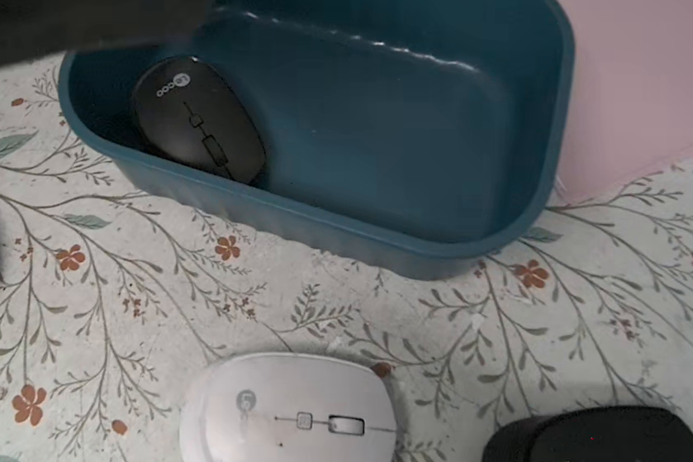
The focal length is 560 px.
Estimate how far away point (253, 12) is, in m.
0.367
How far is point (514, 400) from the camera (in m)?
0.269
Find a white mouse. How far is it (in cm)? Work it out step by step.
Position in the image: (287, 419)
Endpoints: (181, 420), (397, 430)
Size in the image = sqrt((397 - 181)^2 + (430 - 420)^2) = 216 px
True size: about 9.8 cm
Distance = focal length * true size / size in the image = 560 * 9.8 / 216 = 25.4 cm
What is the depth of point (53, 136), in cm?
34.6
